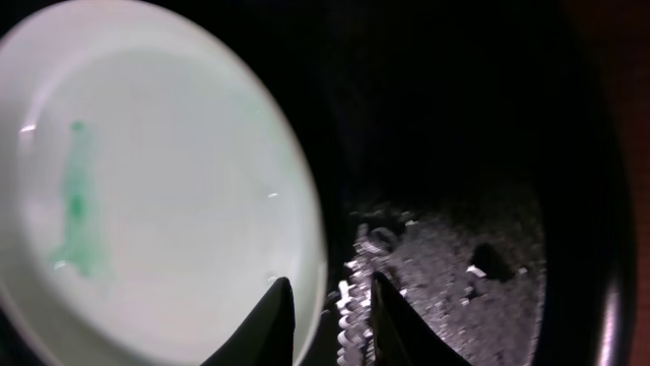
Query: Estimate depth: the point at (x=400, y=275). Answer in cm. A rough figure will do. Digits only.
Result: 13
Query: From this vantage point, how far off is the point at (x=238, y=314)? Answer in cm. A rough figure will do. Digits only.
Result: 14
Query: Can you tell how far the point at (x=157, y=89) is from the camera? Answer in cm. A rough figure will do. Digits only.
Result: 13
